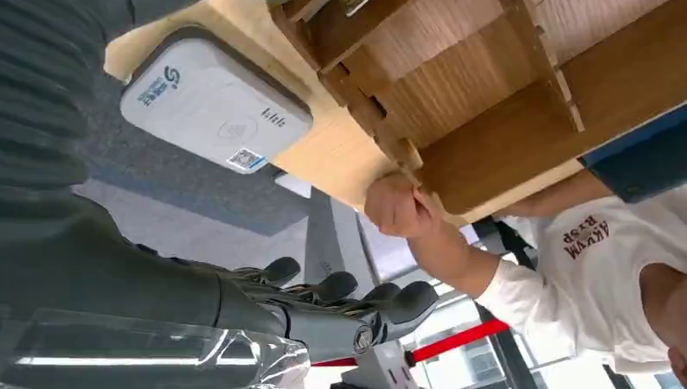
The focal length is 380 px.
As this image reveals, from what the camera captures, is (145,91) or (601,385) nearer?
(145,91)

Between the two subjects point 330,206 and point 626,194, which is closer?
point 626,194

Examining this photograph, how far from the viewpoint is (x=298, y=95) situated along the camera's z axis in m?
0.325

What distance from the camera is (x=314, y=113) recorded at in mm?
349

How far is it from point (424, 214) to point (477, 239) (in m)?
0.678

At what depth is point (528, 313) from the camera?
2.236 ft

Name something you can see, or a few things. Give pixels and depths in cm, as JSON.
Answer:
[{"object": "white sensor", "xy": [215, 105], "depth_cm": 27.0}]

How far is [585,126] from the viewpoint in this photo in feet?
0.761

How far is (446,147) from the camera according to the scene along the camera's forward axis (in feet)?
0.931

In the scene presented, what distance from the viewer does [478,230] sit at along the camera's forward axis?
1.033 meters

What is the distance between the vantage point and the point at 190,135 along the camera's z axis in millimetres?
288

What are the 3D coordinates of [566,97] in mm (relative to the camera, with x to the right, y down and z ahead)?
(127, -56, 214)

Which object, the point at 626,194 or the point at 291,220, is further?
the point at 291,220

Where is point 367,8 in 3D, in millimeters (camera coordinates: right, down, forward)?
(12, -96, 193)

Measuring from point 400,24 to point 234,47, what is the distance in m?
0.124

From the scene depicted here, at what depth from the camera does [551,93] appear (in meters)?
0.241

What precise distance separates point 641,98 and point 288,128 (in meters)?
0.238

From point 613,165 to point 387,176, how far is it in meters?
0.281
